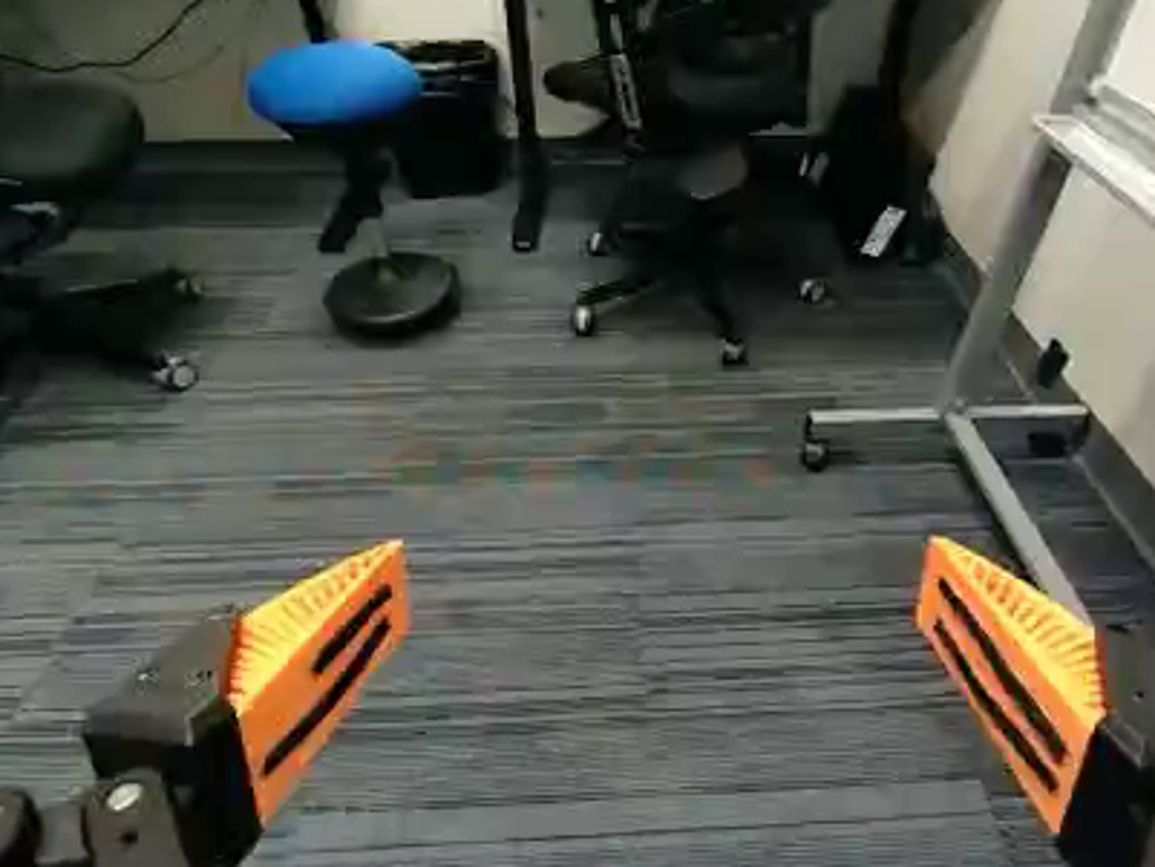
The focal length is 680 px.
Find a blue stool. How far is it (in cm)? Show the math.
Position in the image: (338, 96)
Opposite edges: (320, 46), (415, 333)
Apparent size = sqrt((415 - 320)^2 + (333 - 46)^2) = 302 px
Real size: about 60.3 cm
Depth = focal length * real size / apparent size = 680 * 60.3 / 302 = 135.8 cm
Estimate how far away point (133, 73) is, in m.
2.124
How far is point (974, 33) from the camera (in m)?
1.721
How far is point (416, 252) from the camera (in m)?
1.961
